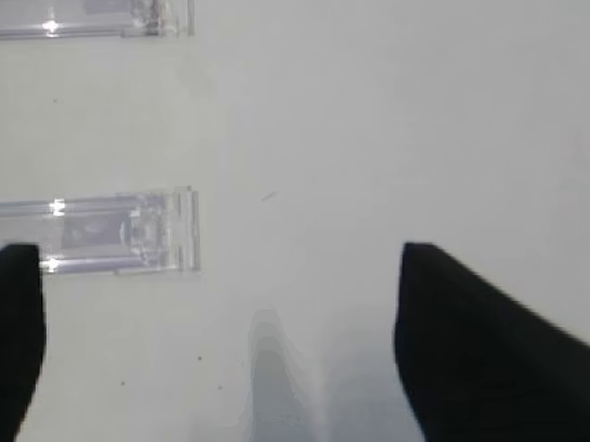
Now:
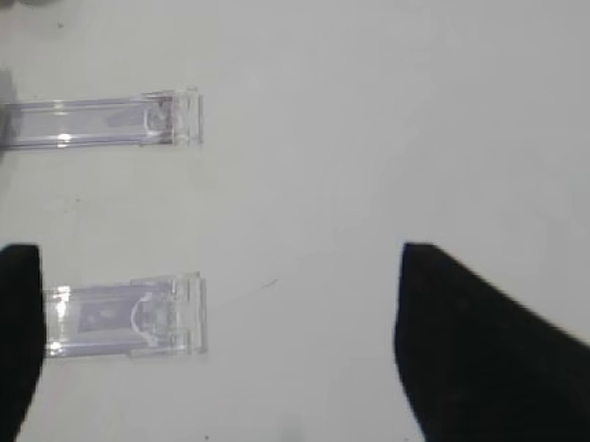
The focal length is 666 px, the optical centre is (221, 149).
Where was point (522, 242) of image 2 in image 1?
[542, 150]
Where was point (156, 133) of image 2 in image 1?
[141, 23]
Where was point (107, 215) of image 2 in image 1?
[88, 118]
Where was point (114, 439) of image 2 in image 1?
[104, 361]
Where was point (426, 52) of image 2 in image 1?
out of view
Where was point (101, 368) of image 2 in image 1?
[88, 287]
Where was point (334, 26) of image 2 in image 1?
out of view
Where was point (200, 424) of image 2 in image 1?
[193, 346]
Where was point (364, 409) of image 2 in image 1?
[364, 330]
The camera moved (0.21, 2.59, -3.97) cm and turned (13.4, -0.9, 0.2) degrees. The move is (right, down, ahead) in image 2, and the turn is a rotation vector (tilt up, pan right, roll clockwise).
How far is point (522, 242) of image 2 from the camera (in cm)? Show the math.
Match in image 1: (542, 150)
Lens distortion: small
Without the rotation = (542, 150) rotated by (-13.4, 0.9, -0.2) degrees = (565, 308)
Shift in y = 308 - 242 = 66 px
Pixels from centre = 308 - 149 = 159 px
Depth = (focal length * move down - pixels from centre * move ahead) / shift = (666 * 2.59 - 159 * (-3.97)) / 66 = (1724.94 - (-631.23)) / 66 = 2356.17 / 66 = 35.7 cm
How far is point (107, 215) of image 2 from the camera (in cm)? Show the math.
Match in image 1: (88, 118)
Lens distortion: small
Without the rotation = (88, 118) rotated by (-13.4, 0.9, -0.2) degrees = (97, 276)
Shift in y = 276 - 215 = 61 px
Pixels from centre = 276 - 149 = 127 px
Depth = (focal length * move down - pixels from centre * move ahead) / shift = (666 * 2.59 - 127 * (-3.97)) / 61 = (1724.94 - (-504.19)) / 61 = 2229.13 / 61 = 36.5 cm
